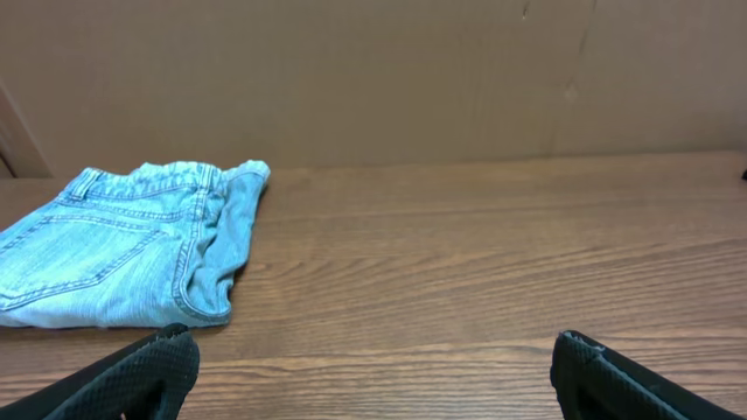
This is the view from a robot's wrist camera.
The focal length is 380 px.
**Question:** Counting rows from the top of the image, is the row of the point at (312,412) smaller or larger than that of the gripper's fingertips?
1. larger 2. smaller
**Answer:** 1

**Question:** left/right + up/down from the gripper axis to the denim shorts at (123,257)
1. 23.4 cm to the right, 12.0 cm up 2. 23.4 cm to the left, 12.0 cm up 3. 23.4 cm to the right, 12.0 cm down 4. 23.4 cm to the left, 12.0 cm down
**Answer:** 4

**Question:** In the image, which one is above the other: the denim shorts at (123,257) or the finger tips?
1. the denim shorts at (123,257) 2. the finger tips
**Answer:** 1

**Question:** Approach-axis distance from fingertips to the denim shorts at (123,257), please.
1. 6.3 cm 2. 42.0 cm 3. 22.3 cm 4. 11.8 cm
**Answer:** 3

